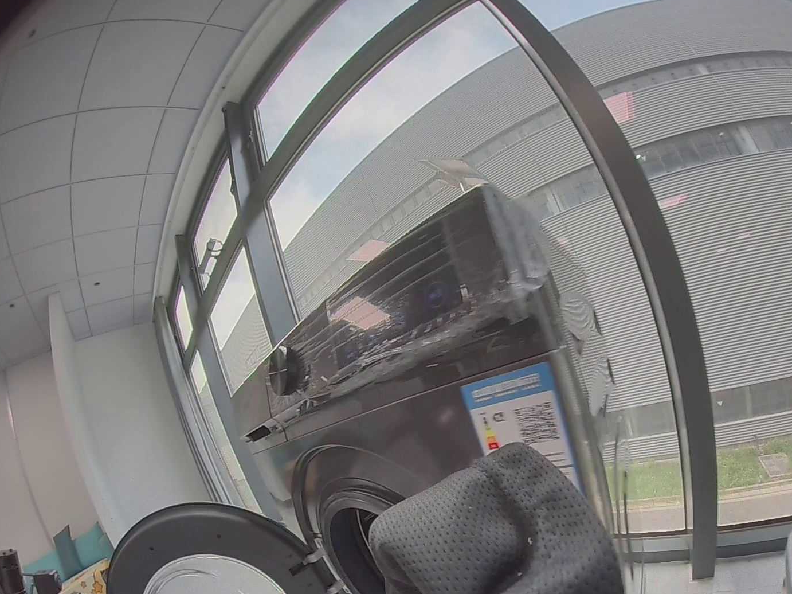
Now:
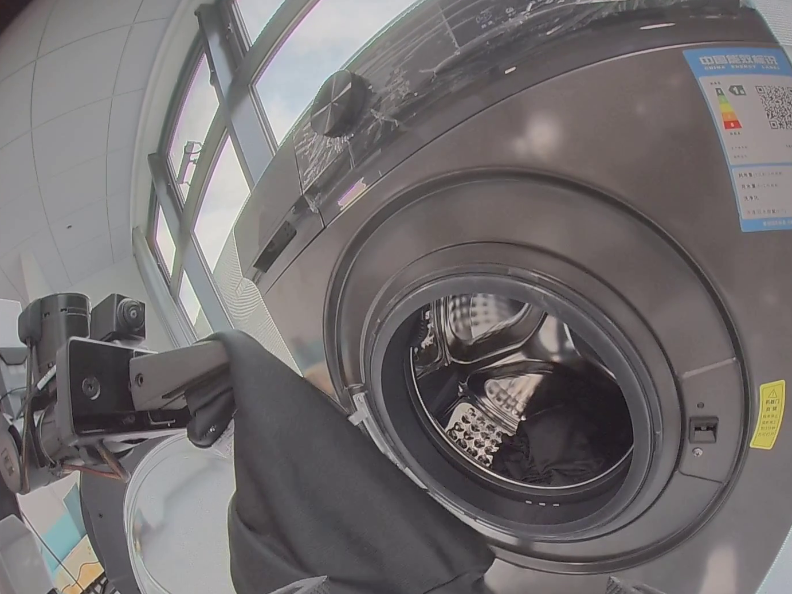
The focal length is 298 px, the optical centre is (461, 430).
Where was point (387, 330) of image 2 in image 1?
[329, 512]
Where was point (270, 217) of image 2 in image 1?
[255, 413]
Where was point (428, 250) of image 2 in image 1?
[345, 478]
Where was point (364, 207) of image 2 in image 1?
[306, 443]
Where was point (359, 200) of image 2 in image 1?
[303, 438]
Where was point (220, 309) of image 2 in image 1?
[226, 394]
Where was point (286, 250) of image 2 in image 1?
[265, 439]
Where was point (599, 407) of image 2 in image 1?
hidden
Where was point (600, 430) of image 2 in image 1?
hidden
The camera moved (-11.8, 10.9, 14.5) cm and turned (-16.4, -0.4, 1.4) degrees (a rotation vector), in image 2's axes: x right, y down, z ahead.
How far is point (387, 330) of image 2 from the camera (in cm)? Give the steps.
Match in image 1: (329, 512)
Lens distortion: too large to triangulate
Estimated depth ≈ 29.1 cm
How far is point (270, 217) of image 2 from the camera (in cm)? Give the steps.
Match in image 1: (255, 413)
Lens distortion: too large to triangulate
Estimated depth ≈ 25.8 cm
